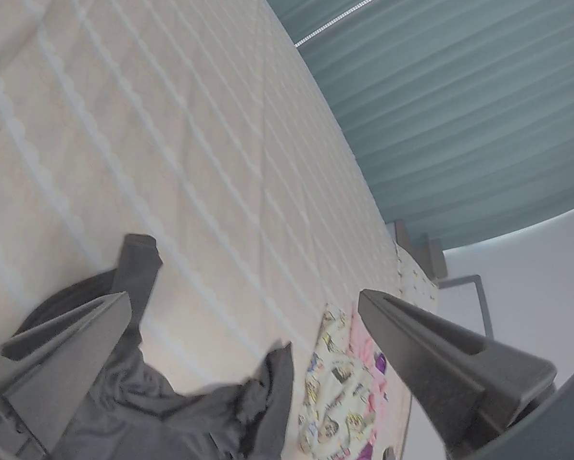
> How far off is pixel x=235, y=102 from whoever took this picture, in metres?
0.446 metres
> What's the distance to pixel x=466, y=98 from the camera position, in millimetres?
1114 millimetres
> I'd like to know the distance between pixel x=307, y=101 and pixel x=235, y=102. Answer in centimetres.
46.0 centimetres
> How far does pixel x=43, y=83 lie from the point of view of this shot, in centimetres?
15.4 centimetres
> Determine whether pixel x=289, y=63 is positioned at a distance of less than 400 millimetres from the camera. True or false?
False
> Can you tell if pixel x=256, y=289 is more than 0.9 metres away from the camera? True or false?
False
